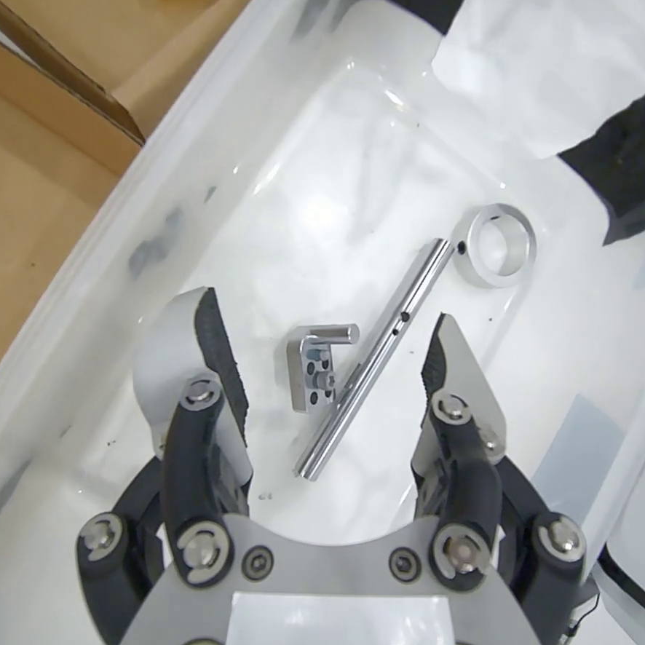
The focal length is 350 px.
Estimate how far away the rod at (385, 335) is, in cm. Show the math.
True size: about 15.7 cm
Edge pixels: (301, 475), (444, 239)
Size in the image = sqrt((444 - 301)^2 + (475 - 239)^2) = 276 px
Depth = focal length * true size / size in the image = 350 * 15.7 / 276 = 19.9 cm
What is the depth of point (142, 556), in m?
0.072
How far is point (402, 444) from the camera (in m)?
0.207
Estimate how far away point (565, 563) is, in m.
0.066
